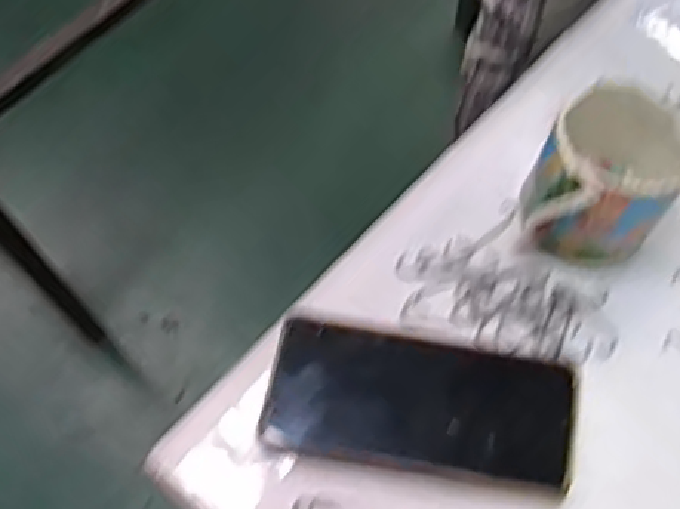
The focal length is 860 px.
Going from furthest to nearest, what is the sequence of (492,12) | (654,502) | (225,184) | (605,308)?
(225,184), (492,12), (605,308), (654,502)

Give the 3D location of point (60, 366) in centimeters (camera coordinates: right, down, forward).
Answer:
(-43.1, 17.2, 137.2)

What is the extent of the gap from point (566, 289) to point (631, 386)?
0.068 meters

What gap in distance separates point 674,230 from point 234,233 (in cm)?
100.0

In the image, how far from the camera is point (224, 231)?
1.444 meters

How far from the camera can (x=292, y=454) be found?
47.6 centimetres

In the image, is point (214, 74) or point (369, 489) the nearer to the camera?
point (369, 489)

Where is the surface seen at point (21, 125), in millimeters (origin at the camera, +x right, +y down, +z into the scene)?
(-538, -220, 1499)

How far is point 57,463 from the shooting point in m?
1.300

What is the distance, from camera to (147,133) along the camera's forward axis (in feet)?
4.926

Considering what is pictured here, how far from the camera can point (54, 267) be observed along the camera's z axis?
1431mm

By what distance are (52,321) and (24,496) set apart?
0.885ft

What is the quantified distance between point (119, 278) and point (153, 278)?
0.180ft

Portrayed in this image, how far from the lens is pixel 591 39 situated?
1.919 feet

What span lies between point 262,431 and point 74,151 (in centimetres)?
113.3

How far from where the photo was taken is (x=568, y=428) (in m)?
0.472

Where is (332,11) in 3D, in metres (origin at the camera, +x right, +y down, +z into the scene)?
(-0.013, -0.444, 1.566)

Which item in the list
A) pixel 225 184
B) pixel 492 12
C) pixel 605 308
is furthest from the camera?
pixel 225 184

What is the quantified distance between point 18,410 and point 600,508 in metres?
1.090

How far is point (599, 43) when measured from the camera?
0.583 metres

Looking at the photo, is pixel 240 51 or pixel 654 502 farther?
pixel 240 51

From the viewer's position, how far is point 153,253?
1.427 m

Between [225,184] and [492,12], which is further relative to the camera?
[225,184]
